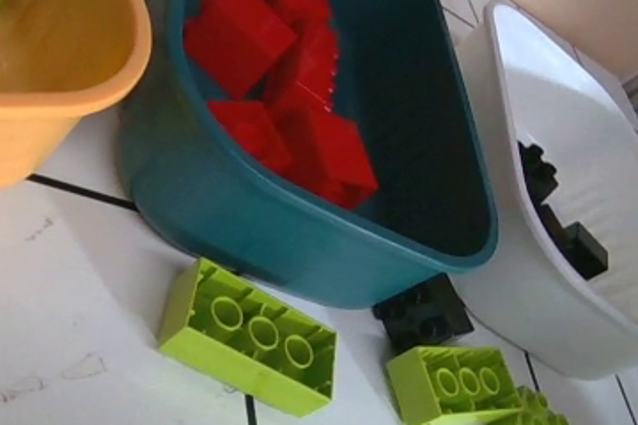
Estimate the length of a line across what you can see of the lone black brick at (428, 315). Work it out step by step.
Physical size ≈ 3.7 cm
Endpoints: (386, 336), (461, 300)
Size in pixels = √((461 − 386)² + (336 − 300)²) = 83 px
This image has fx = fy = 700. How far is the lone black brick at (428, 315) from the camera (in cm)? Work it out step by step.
Depth = focal length × physical size ÷ size in pixels = 700 × 3.7 ÷ 83 = 31.2 cm
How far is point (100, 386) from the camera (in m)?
0.227
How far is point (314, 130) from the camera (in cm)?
30.9
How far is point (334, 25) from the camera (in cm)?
42.3
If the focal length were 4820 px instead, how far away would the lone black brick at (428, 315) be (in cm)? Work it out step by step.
Depth = focal length × physical size ÷ size in pixels = 4820 × 3.7 ÷ 83 = 214.9 cm
